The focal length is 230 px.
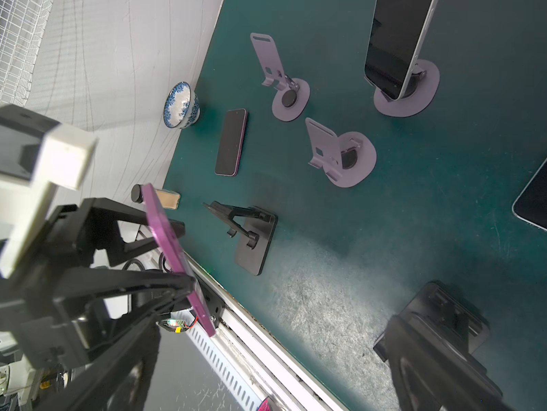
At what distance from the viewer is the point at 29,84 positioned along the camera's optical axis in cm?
45.7

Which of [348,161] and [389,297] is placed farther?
[348,161]

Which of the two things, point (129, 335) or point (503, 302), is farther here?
point (503, 302)

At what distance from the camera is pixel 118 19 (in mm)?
517

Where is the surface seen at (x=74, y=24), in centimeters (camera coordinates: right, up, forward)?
(-42.5, 35.8, 47.2)

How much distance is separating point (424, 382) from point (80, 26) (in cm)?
74.0

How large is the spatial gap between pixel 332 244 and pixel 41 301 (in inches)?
13.16

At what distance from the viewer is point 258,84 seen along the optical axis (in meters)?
0.530

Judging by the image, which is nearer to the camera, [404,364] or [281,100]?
[404,364]

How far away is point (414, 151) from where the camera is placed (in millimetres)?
330

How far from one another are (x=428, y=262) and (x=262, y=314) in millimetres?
279

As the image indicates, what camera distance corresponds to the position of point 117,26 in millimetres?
520

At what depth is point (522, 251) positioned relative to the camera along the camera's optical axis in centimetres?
25.7

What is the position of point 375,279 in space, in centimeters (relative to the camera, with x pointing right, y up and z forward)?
(14.5, -9.8, 33.3)

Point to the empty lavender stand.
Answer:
(341, 156)

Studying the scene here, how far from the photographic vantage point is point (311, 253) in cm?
39.3

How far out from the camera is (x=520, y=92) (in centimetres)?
27.7

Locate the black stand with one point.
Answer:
(248, 238)

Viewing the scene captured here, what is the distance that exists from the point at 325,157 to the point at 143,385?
305 mm
